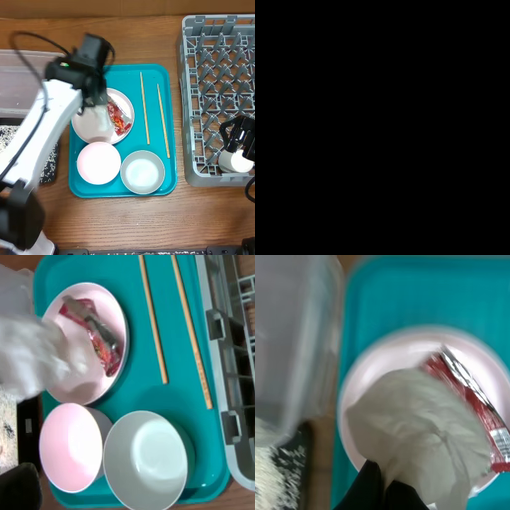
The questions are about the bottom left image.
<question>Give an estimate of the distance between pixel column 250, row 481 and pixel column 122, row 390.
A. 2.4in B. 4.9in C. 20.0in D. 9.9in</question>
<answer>D</answer>
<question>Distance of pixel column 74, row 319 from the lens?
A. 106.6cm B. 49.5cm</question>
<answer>B</answer>
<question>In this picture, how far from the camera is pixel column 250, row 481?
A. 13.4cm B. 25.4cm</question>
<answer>B</answer>
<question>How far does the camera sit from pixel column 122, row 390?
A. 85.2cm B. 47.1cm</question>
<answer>B</answer>
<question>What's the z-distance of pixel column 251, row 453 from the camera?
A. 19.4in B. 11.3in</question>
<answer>B</answer>
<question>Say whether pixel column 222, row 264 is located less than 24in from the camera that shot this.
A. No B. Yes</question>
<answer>B</answer>
